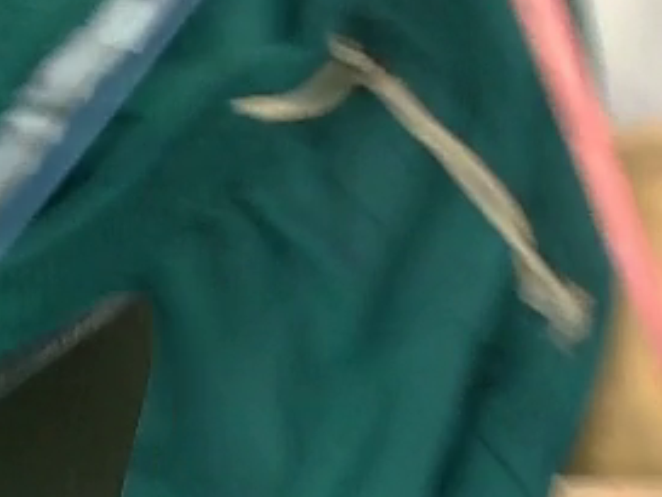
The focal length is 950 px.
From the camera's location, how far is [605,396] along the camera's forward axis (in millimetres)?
560

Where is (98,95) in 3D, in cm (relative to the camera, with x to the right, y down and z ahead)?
(-7.7, -5.1, 32.1)

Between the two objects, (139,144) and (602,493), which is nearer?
(139,144)

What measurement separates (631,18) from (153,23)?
46.6cm

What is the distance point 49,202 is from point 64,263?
0.021m

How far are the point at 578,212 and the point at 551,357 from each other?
3.23 inches

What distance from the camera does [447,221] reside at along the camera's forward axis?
0.438m

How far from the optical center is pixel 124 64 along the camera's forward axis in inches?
12.72

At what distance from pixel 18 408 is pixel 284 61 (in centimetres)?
26.0

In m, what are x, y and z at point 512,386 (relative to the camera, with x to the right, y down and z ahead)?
(0.099, 0.074, 0.512)

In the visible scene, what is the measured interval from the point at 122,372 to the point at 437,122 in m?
0.287

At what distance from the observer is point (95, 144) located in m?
0.328

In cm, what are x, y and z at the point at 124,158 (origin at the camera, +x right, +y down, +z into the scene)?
(-7.1, -3.2, 33.3)

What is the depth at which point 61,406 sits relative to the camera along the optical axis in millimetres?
118

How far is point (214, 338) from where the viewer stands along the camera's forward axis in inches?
14.83

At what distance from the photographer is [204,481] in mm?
380

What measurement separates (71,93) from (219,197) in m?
0.075

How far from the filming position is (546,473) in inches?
20.11

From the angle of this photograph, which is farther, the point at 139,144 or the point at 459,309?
the point at 459,309

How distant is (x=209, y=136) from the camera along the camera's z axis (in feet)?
1.161
